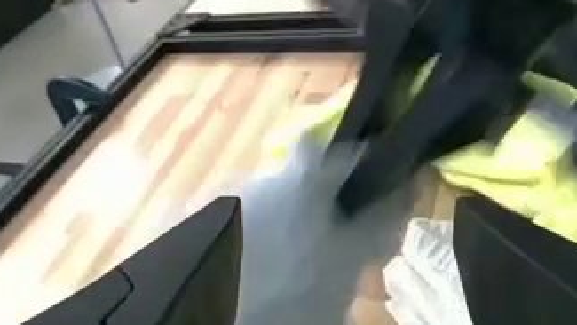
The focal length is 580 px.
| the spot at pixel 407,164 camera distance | 9.2 inches |
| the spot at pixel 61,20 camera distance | 139.3 inches |
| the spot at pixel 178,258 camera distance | 3.1 inches |
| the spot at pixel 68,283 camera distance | 20.2 inches |
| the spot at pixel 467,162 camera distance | 17.7 inches |
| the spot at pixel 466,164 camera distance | 17.7 inches |
